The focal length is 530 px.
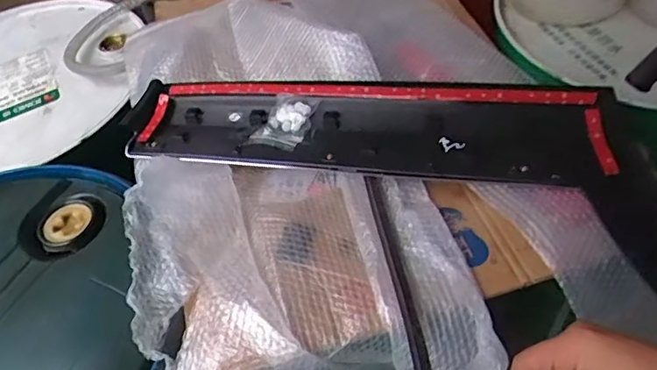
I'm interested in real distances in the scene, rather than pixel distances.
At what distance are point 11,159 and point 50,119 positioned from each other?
11.1 centimetres

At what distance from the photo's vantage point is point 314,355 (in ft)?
2.004

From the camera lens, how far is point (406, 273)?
0.665m

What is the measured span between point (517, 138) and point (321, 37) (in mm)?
346

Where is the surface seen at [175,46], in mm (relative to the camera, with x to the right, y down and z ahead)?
(-273, -246, 939)

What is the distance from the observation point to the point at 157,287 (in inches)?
25.81

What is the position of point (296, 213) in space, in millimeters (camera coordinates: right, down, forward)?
(-45, 40, 733)

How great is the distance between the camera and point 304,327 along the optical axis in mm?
624

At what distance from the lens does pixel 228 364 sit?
604 mm

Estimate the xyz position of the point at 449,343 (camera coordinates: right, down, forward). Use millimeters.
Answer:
(145, 189, 629)

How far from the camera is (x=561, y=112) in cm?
74.5

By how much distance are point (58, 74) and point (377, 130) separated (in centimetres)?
72.7

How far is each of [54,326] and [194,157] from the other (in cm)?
29.8

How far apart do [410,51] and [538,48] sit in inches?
8.36

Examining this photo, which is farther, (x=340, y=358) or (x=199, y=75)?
(x=199, y=75)

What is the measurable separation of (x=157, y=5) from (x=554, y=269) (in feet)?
3.121

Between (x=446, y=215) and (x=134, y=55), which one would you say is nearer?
(x=446, y=215)

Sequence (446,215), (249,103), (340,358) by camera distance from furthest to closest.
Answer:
(249,103)
(446,215)
(340,358)

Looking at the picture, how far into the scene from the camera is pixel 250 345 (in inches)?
23.80

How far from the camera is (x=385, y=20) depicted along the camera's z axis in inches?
39.77

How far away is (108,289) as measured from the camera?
69.0 centimetres

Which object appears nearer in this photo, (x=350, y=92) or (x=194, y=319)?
(x=194, y=319)

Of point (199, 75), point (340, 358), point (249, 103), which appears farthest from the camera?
point (199, 75)
